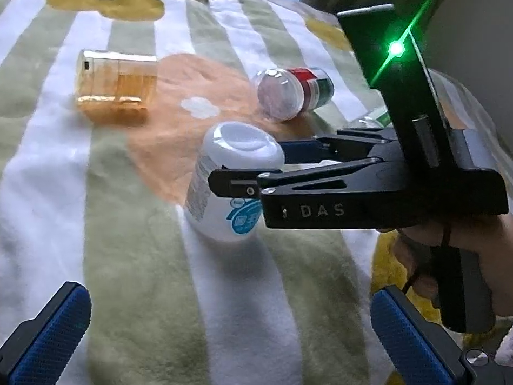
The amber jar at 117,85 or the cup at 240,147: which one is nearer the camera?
the cup
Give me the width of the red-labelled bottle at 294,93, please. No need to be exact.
roughly 6cm
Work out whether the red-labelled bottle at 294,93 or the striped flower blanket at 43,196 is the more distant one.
the red-labelled bottle
